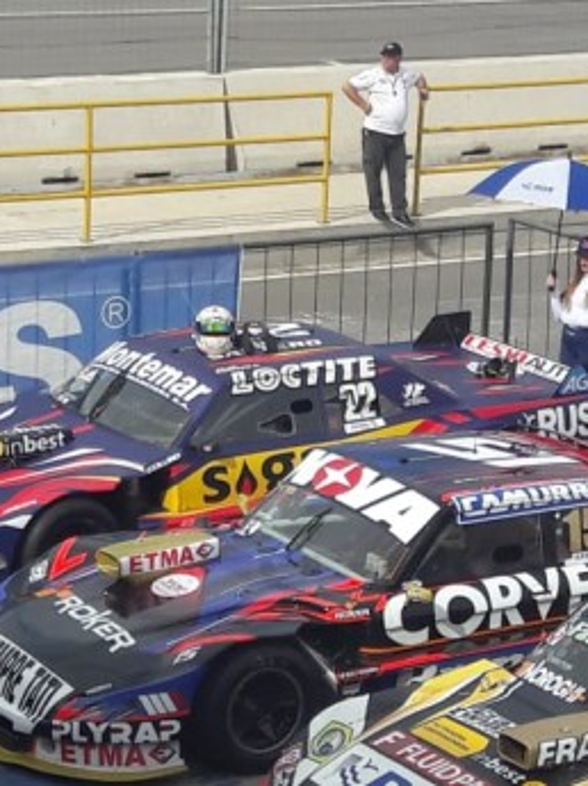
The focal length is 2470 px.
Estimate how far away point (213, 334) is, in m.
14.047
